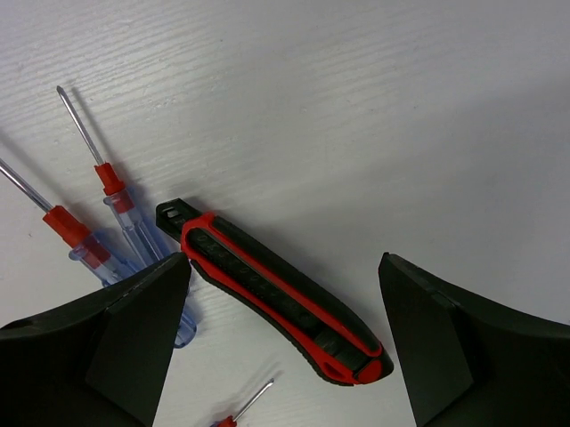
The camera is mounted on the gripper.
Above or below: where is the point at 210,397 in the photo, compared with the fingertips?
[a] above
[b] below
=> b
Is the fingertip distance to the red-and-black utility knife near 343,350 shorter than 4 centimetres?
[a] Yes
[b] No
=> b
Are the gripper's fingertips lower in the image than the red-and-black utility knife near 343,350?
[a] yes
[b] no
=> b
